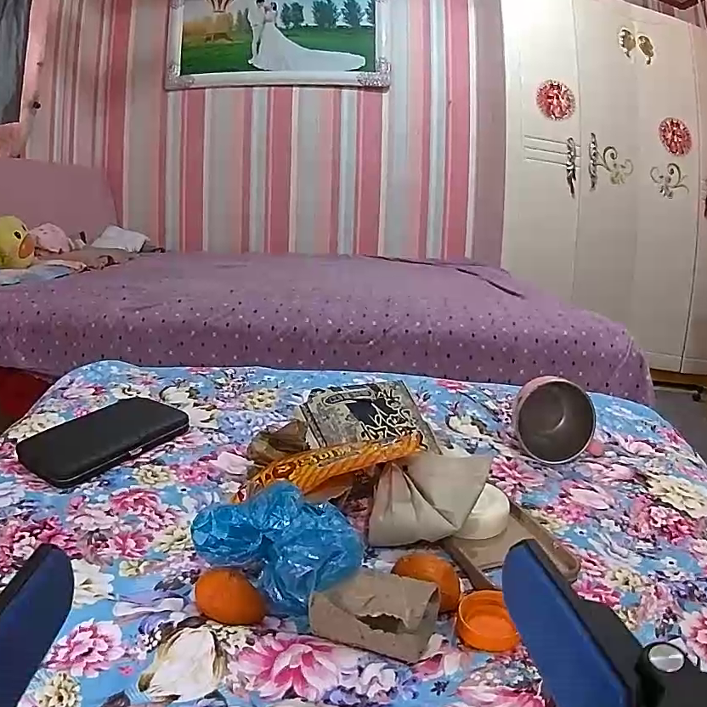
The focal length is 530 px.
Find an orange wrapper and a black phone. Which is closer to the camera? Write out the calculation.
Orange wrapper: pixel (315, 468), depth ≈ 35.3 cm
Black phone: pixel (70, 453), depth ≈ 40.6 cm
Depths: 35.3 < 40.6
Closer: orange wrapper
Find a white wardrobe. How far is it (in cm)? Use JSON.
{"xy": [608, 104], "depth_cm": 196.0}
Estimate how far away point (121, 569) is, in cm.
29.2
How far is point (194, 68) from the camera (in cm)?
266.7
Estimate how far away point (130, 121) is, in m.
2.820
